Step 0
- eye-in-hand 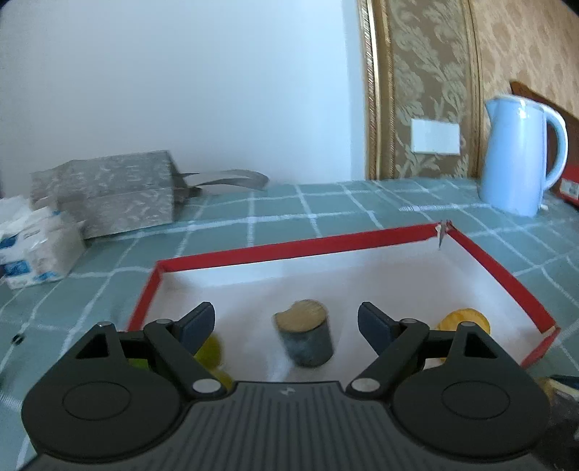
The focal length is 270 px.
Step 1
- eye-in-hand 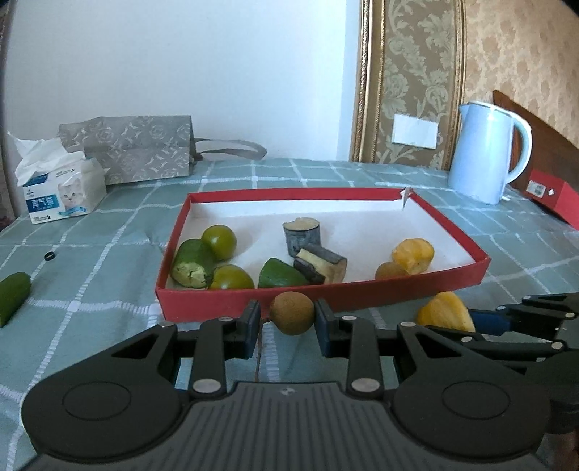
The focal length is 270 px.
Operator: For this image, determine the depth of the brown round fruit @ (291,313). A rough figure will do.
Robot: The camera is 142 mm from the brown round fruit @ (291,313).
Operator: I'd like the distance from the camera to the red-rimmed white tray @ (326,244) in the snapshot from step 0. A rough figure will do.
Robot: 271 mm or so.
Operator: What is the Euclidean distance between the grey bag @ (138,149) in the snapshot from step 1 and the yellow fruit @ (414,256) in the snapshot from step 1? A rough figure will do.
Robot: Roughly 491 mm.
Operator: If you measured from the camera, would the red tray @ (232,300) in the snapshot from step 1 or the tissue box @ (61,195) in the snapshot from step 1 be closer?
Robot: Pretty sure it's the red tray.
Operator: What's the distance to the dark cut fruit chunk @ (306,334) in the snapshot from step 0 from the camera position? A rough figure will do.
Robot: Its depth is about 160 mm.
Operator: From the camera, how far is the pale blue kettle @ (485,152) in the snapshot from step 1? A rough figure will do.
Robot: 481 mm from the camera.
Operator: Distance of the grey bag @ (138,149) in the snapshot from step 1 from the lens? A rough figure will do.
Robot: Its depth is about 438 mm.
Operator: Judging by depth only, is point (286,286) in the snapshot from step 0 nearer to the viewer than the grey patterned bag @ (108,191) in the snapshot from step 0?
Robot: Yes
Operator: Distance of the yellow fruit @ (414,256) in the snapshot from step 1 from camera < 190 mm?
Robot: No
